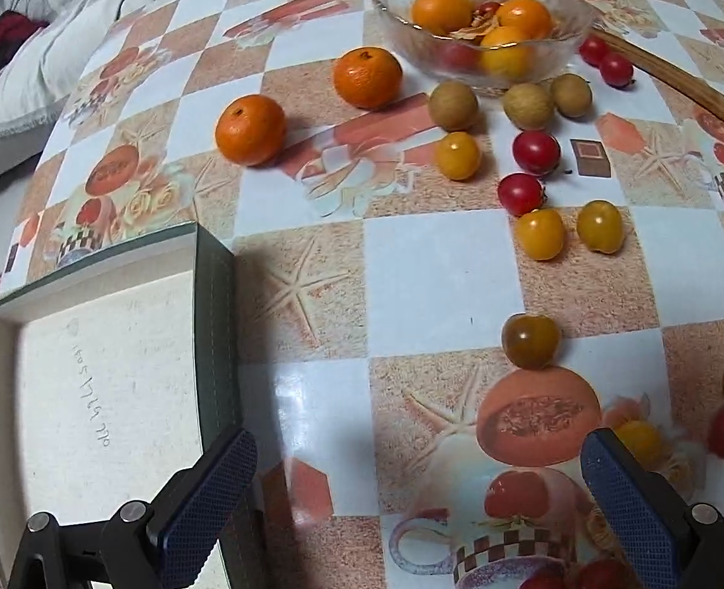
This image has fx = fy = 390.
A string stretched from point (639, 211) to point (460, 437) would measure 0.14 m.
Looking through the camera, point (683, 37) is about 0.20 m away.
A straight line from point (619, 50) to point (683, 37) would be 0.12 m long.
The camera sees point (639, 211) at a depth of 0.16 m.
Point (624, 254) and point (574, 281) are 0.03 m apart.
